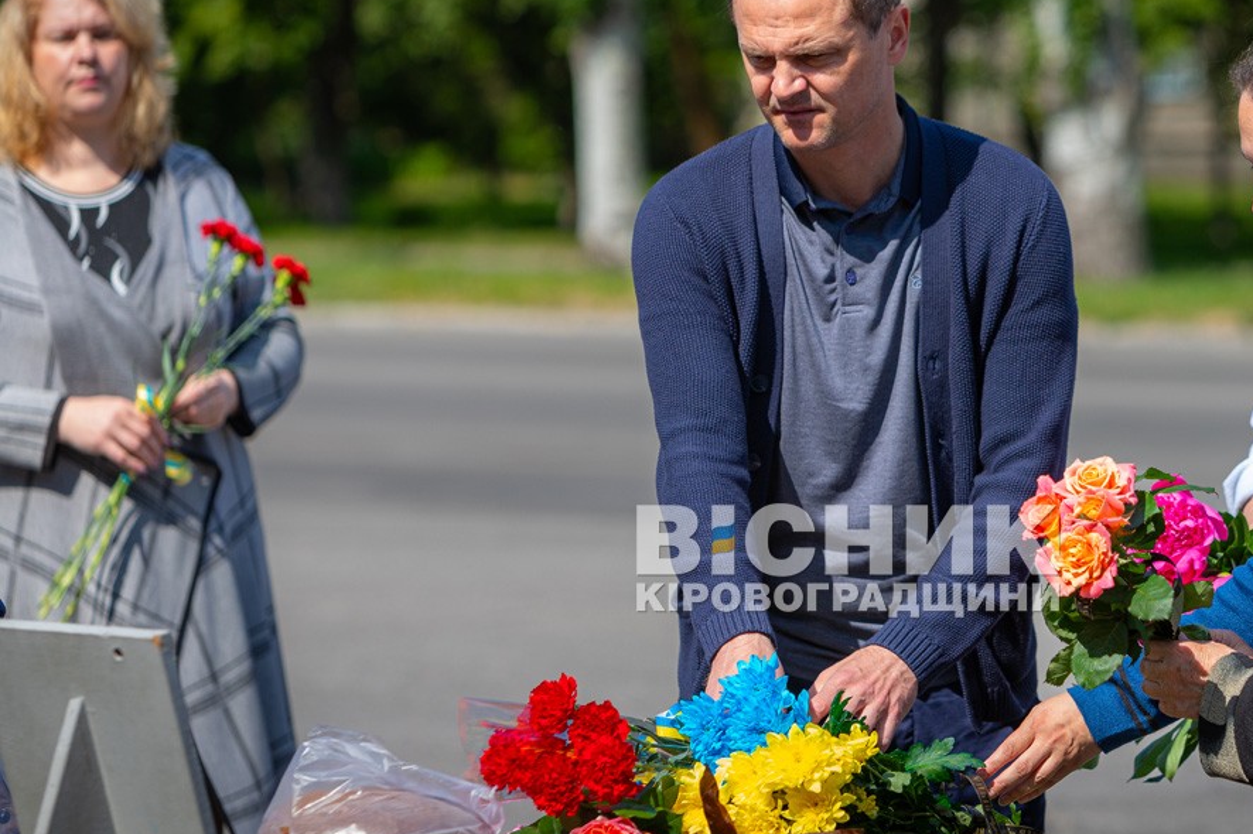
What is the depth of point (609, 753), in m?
4.500
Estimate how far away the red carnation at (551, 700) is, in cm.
460.9
